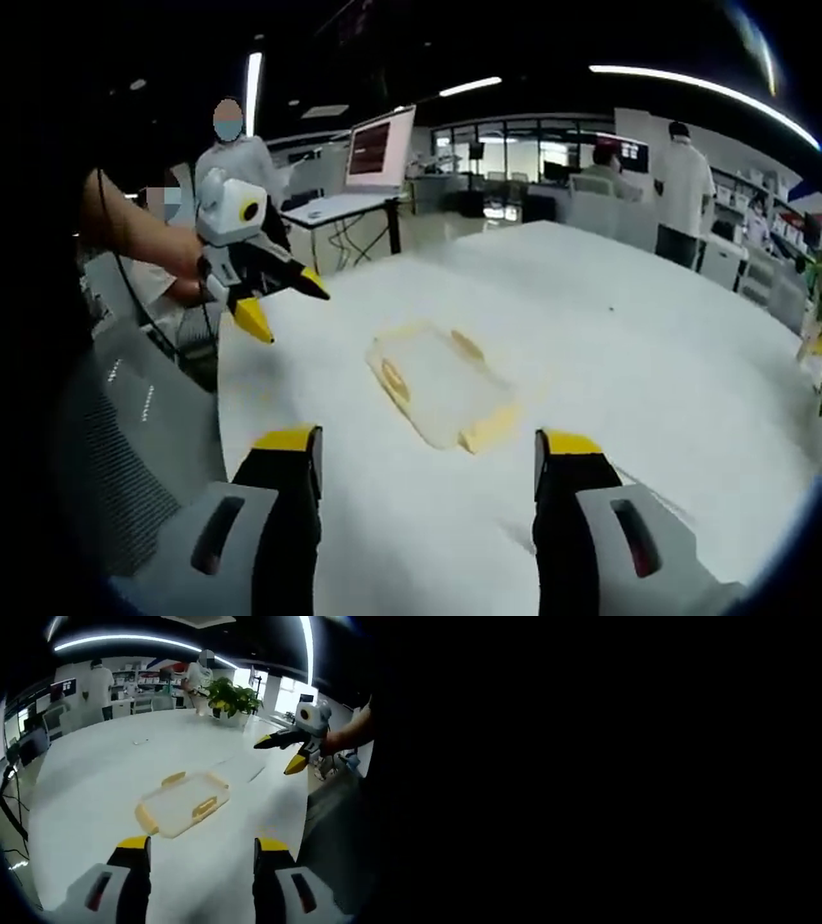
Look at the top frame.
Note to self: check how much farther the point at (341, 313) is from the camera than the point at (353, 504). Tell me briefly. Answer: Around 27.4 cm, I think.
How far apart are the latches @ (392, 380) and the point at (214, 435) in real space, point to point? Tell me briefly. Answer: Looks like 24.0 cm.
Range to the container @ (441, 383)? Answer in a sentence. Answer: I'd say 29.2 cm.
